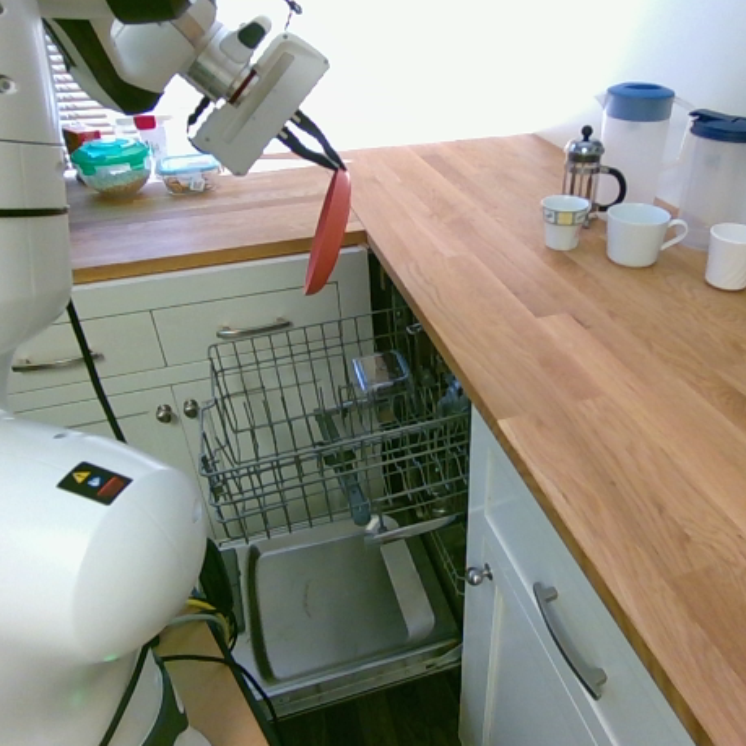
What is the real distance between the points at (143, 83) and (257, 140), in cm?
18.0
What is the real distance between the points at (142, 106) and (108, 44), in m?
0.113
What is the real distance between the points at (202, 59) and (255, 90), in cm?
7.3
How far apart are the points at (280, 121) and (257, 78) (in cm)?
5.6
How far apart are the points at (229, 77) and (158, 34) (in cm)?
11.9
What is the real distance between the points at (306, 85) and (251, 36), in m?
0.085
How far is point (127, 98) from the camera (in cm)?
66.9
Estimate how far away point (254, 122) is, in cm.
83.0
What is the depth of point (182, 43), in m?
0.686
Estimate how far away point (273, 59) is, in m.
0.800
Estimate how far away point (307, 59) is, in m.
0.804
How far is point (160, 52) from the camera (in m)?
0.673
